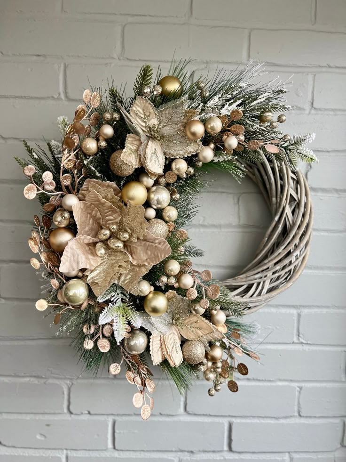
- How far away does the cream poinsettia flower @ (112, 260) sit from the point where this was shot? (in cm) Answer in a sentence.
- Relative to the camera, the cream poinsettia flower @ (112, 260) sits at a depth of 85.2 centimeters.
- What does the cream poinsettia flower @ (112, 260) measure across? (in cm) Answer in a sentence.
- The real-world width of the cream poinsettia flower @ (112, 260) is close to 22.5 centimeters.
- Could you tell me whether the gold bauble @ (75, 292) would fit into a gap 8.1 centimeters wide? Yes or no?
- Yes
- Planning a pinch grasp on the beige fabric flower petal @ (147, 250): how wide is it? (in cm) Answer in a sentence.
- Measured across, the beige fabric flower petal @ (147, 250) comes to 5.9 centimeters.
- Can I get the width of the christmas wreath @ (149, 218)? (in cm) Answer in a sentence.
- In reality, the christmas wreath @ (149, 218) is 56.0 centimeters wide.
